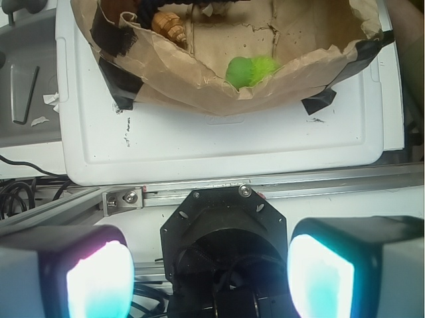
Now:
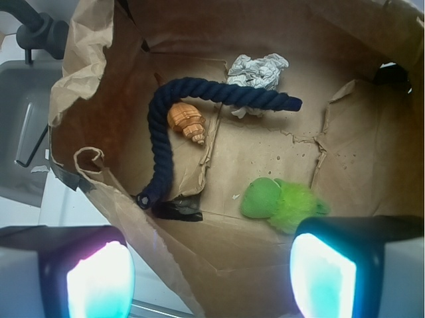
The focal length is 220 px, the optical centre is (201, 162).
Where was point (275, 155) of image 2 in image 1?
[241, 44]
